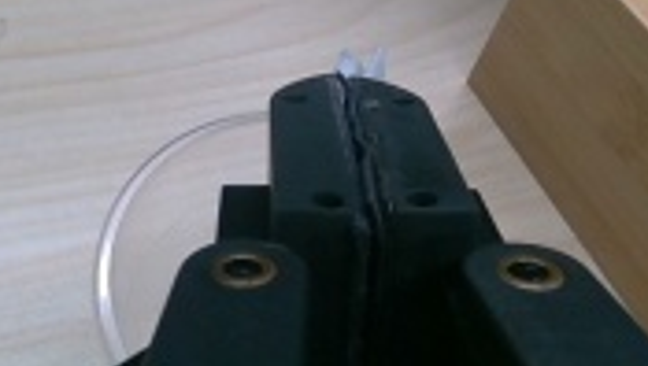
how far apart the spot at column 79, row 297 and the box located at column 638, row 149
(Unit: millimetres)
167 millimetres.

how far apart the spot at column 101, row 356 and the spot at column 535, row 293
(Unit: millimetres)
167 millimetres.

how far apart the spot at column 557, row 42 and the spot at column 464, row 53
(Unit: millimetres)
61 millimetres.

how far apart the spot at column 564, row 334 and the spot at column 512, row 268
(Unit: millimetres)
11 millimetres.

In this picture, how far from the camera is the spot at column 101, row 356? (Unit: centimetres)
21.6 centimetres.

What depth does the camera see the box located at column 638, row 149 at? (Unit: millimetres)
242 millimetres.

